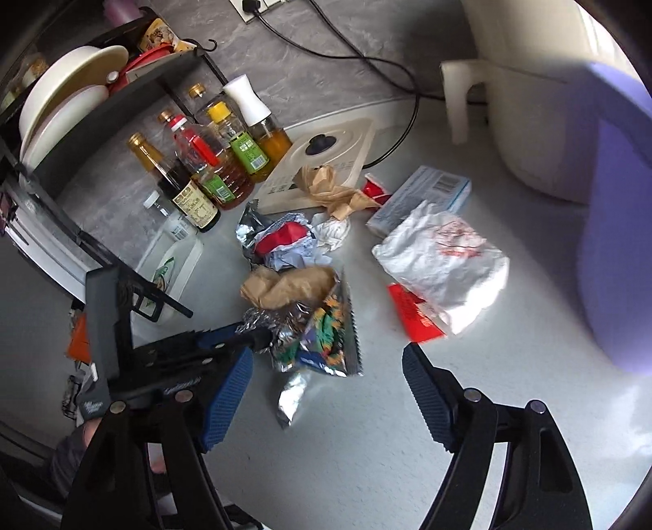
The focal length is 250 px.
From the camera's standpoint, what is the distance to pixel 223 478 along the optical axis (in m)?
0.174

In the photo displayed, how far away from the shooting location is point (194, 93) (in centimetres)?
34.5

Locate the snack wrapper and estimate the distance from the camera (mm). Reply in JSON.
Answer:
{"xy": [326, 338], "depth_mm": 168}

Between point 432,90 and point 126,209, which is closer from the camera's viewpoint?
point 432,90

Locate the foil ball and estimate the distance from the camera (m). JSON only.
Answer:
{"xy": [281, 322], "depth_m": 0.204}

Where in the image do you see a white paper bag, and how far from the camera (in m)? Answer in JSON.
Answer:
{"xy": [444, 257], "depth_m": 0.182}

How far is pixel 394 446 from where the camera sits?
0.142 metres

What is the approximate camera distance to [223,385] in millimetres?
78

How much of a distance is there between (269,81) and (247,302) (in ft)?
1.380

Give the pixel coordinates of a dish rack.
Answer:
(112, 114)

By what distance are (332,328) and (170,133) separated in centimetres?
55.4

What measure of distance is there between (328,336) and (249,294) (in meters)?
0.083

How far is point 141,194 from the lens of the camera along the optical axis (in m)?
0.404

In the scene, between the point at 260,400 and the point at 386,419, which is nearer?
the point at 386,419

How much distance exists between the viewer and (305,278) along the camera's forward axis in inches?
8.08

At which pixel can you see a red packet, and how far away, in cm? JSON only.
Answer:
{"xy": [412, 314], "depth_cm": 16.4}

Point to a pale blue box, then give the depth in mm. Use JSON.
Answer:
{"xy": [424, 192], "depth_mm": 230}

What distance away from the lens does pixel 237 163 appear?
43.0 centimetres

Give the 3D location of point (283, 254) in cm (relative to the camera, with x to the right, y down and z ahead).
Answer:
(-3.9, -2.3, 23.1)

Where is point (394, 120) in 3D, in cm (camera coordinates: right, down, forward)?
(12.1, -27.7, 36.7)

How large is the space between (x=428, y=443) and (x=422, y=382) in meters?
0.088

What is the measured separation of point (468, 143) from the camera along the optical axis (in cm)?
27.1

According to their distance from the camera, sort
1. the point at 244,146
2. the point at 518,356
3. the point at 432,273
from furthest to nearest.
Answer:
the point at 244,146 > the point at 432,273 > the point at 518,356
